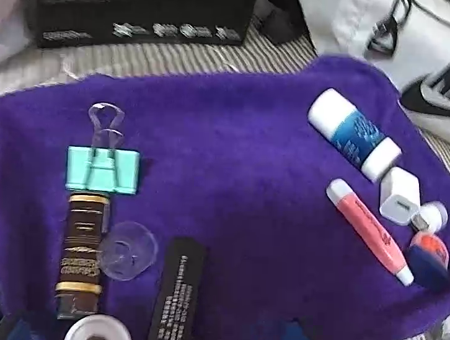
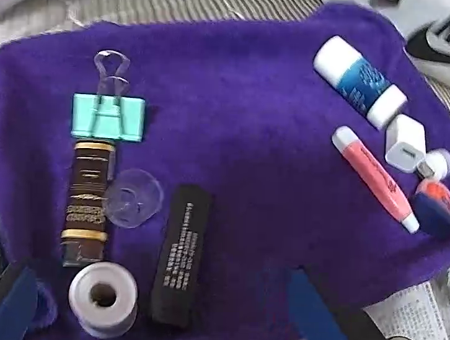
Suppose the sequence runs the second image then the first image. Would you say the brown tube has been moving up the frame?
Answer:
No.
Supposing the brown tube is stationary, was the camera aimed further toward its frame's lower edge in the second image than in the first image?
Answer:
Yes.
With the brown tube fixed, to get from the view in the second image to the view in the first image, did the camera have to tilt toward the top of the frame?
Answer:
Yes.
